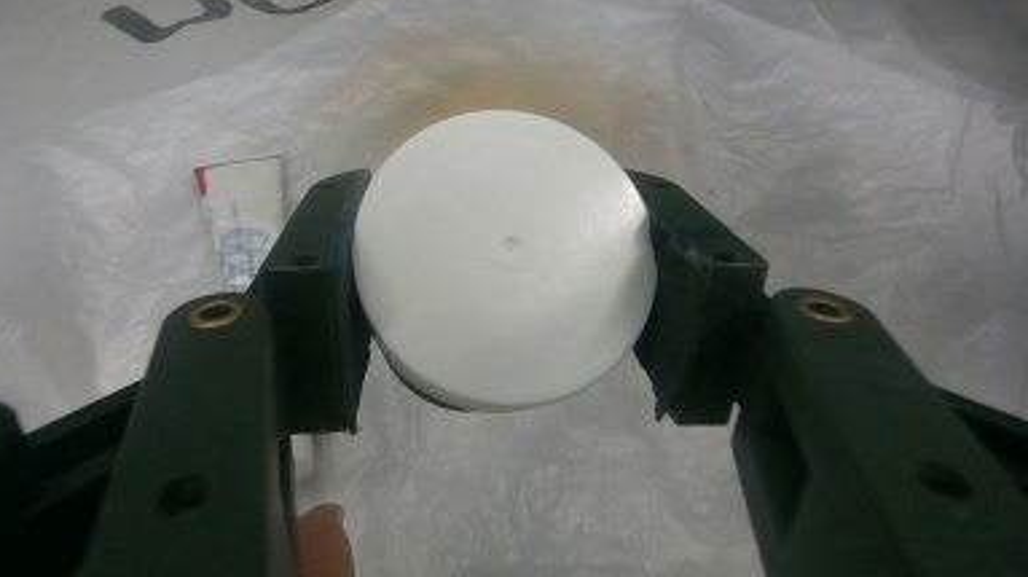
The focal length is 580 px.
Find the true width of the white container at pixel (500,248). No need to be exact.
0.04 meters

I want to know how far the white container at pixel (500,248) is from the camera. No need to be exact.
0.07 meters

